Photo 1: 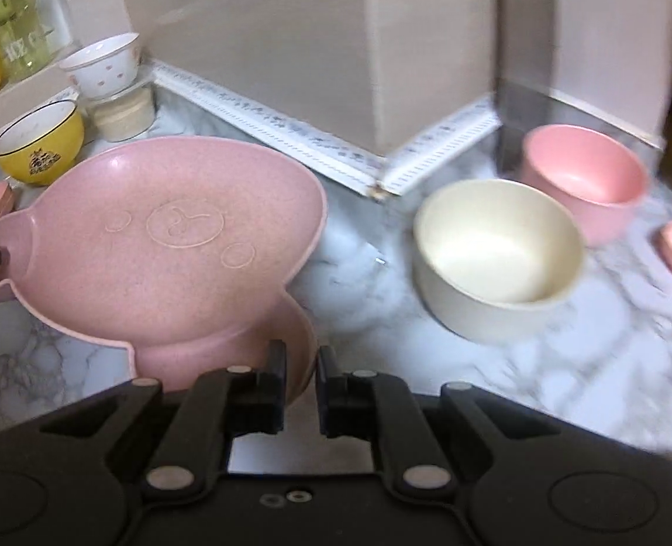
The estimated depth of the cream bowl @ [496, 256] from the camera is 0.320 m.
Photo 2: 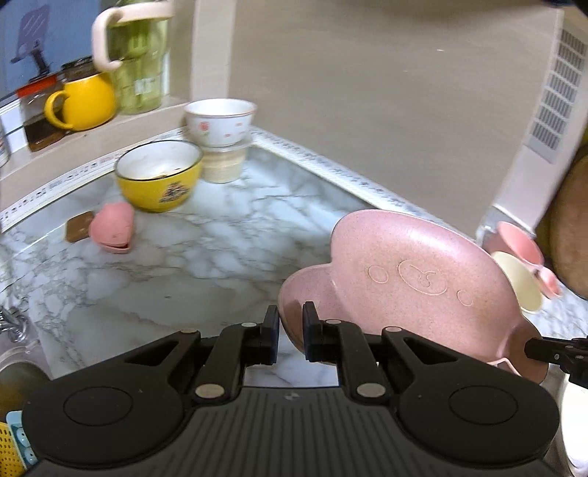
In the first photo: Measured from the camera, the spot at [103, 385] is 0.273 m away.
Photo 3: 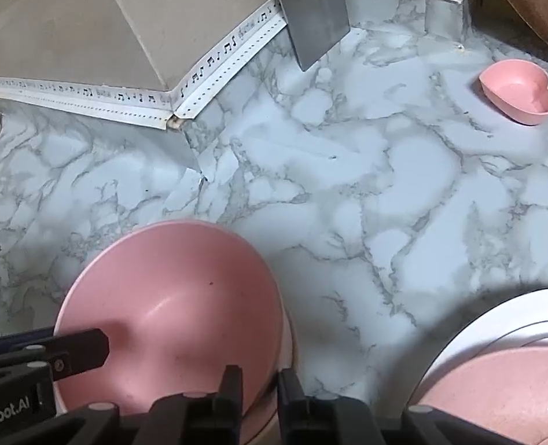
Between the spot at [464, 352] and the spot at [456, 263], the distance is 0.078 m.
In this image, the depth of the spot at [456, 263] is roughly 0.259 m.
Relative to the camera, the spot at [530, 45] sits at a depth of 0.373 m.
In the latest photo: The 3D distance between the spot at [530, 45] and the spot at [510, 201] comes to 0.228 m.
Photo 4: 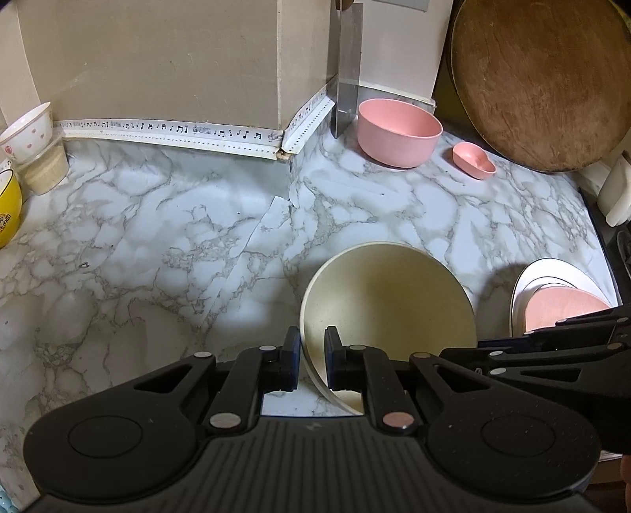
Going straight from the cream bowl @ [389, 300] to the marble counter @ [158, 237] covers 0.229 m.
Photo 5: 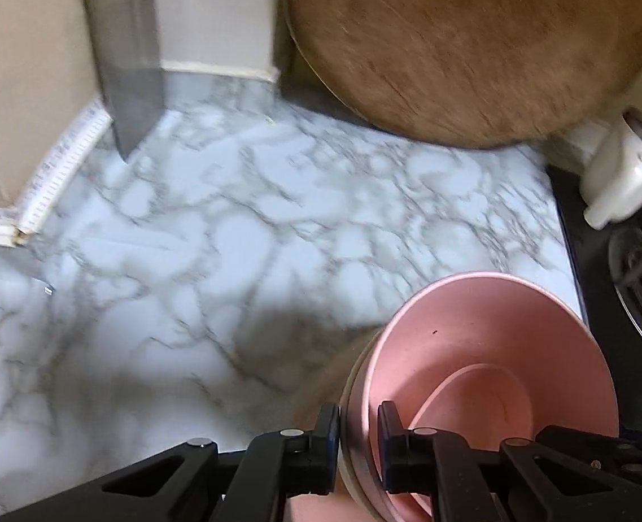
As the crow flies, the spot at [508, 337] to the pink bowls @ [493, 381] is 0.021 m.
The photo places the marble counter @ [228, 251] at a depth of 0.350 m.
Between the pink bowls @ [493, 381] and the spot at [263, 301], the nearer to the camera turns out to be the pink bowls @ [493, 381].
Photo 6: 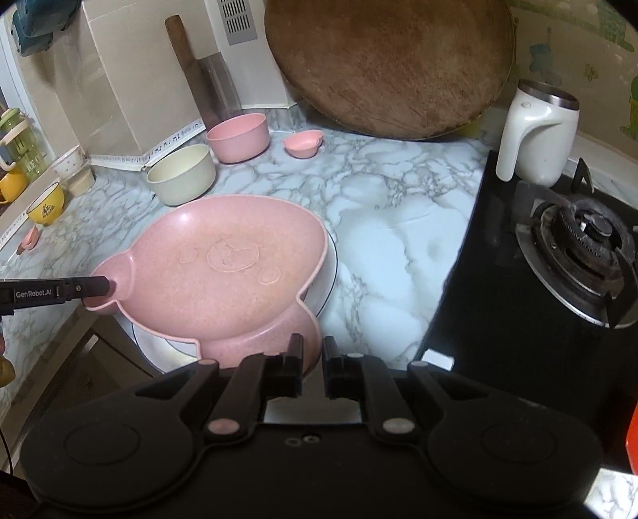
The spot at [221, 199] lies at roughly 0.265 m from the camera.
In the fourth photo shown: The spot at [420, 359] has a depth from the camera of 0.092 m.
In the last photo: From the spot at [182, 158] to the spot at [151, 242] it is 0.279 m.
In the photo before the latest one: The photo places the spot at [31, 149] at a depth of 0.266 m.
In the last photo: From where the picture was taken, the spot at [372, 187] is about 0.371 m away.
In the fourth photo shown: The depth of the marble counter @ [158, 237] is 0.273 m.
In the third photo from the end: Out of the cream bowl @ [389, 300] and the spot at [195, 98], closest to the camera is the cream bowl @ [389, 300].
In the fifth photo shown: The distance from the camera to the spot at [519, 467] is 0.074 m.
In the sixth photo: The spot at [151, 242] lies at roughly 0.246 m from the camera.
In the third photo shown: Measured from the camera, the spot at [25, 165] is 0.452 m away.
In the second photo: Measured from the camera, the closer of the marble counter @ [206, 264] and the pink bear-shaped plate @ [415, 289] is the pink bear-shaped plate.
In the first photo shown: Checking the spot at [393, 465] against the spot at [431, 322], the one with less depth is the spot at [393, 465].
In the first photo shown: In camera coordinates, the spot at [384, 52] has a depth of 0.240 m.
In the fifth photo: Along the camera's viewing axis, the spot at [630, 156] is 0.356 m out.
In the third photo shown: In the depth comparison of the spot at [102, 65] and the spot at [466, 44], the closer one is the spot at [102, 65].
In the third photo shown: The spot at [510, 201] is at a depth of 0.275 m.
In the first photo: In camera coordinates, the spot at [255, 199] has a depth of 0.231 m.
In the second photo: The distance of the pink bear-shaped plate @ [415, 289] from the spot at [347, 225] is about 0.082 m.
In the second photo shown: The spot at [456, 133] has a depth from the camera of 0.259 m.
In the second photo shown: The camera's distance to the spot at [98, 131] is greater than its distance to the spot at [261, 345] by 0.215 m.
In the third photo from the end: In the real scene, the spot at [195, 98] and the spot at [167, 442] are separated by 0.300 m, point to point.
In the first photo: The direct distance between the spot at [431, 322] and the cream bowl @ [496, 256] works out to 0.080 m.
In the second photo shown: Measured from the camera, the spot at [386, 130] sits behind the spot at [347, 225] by 0.086 m.
